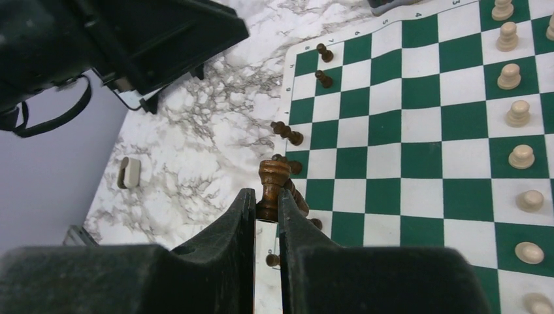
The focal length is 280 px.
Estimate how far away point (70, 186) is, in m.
0.697
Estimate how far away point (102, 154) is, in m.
0.735
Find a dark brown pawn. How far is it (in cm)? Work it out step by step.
Pixel: (326, 52)
Edges: (316, 45), (331, 60)
Size in pixels = sqrt((331 - 316)^2 + (60 - 45)^2) = 21 px
Actual size: about 2.9 cm
Distance from the camera = focal length * actual size / size in pixels = 280 * 2.9 / 21 = 38.7 cm
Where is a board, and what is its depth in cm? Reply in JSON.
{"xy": [408, 181], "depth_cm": 28.1}
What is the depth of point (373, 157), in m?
0.309
